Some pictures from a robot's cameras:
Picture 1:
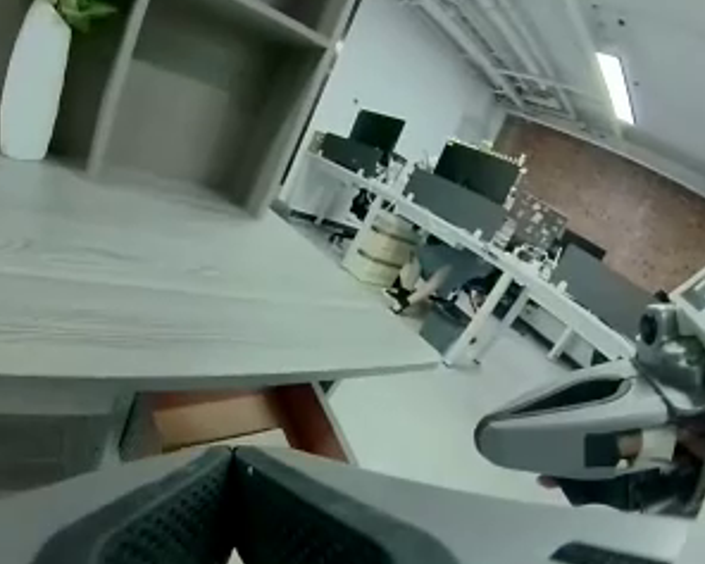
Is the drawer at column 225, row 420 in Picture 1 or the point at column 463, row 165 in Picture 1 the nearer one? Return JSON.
{"value": "drawer at column 225, row 420 in Picture 1"}
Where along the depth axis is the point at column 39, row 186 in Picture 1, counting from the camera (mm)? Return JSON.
{"value_mm": 261}
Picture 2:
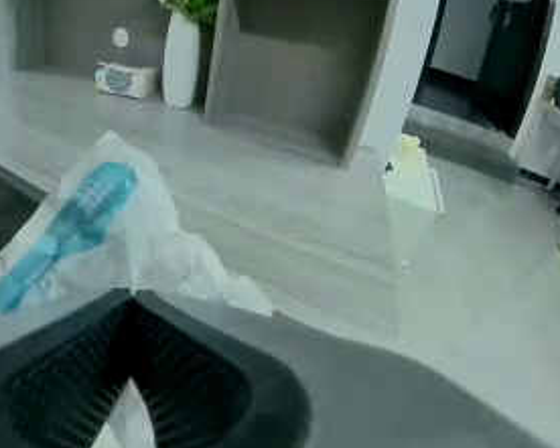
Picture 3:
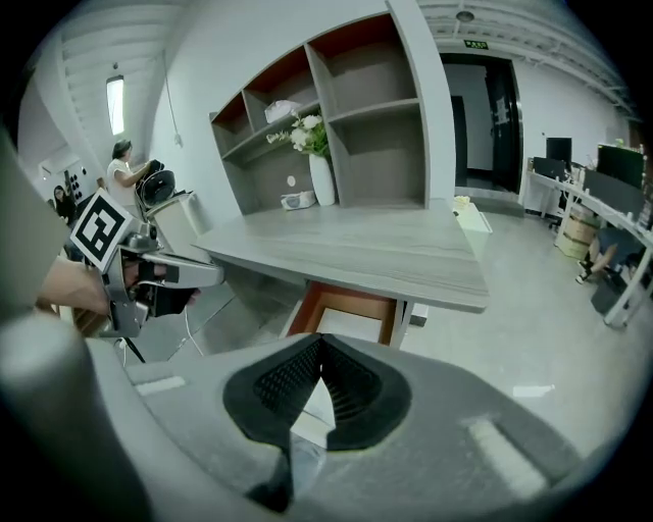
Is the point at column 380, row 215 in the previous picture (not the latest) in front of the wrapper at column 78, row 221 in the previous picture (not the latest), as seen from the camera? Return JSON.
{"value": false}
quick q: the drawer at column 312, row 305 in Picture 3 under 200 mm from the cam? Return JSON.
{"value": false}
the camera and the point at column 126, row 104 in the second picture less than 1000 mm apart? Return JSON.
{"value": true}
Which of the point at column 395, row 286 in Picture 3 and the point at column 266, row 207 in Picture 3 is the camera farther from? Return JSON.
{"value": "point at column 266, row 207 in Picture 3"}
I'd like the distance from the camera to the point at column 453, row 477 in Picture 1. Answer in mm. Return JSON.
{"value_mm": 1502}
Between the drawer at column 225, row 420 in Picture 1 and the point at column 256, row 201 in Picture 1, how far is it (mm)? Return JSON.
{"value_mm": 335}
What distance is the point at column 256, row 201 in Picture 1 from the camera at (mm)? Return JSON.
{"value_mm": 529}
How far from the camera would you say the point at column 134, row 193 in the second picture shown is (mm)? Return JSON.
{"value_mm": 115}
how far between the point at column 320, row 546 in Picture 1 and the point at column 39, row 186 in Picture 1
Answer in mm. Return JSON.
{"value_mm": 391}
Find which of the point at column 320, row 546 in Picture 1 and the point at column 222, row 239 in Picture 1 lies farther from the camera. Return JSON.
{"value": "point at column 222, row 239 in Picture 1"}
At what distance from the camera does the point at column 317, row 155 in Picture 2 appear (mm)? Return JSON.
{"value_mm": 544}
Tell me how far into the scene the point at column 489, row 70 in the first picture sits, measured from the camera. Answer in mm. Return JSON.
{"value_mm": 4211}
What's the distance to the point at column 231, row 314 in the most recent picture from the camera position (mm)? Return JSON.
{"value_mm": 848}
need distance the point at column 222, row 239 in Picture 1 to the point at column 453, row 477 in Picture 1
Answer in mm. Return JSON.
{"value_mm": 1549}
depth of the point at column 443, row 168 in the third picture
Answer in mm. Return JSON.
{"value_mm": 360}
